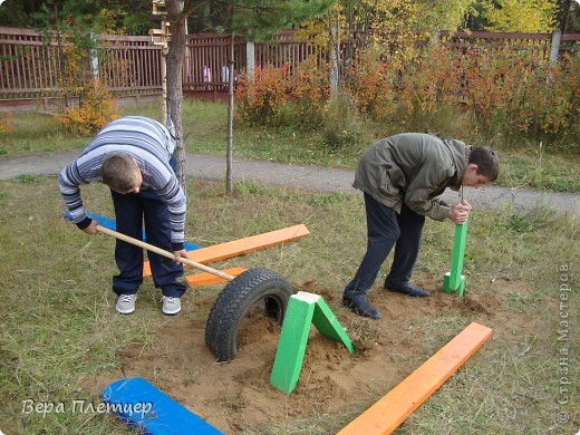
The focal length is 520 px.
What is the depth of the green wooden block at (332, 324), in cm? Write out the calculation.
Endpoints: (317, 300), (352, 352)
Real size ≈ 36.3 cm
Size in pixels = √((352 − 317)² + (352 − 300)²) = 63 px
Depth = focal length × real size ÷ size in pixels = 520 × 36.3 ÷ 63 = 299.6 cm
